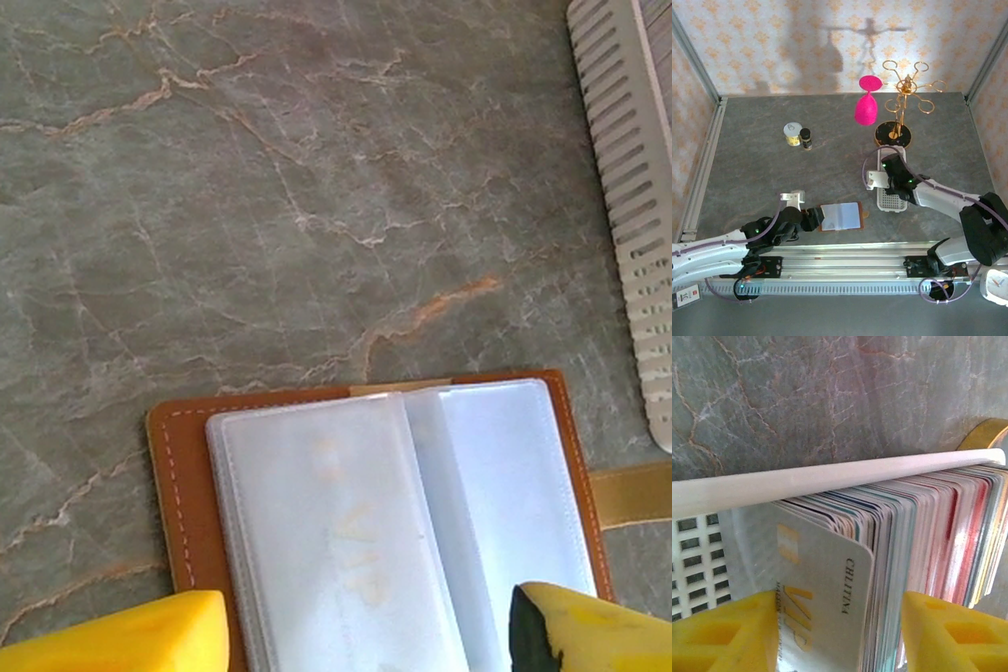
Where is the card holder at (x=383, y=527) left-right relative to the gripper fingers, and how far? Answer in millimeters.

4 mm right.

Measured only along the gripper's pointing direction, how far away from the fingertips is the card holder at (x=383, y=527)? Answer in millimeters.

Around 64 mm.

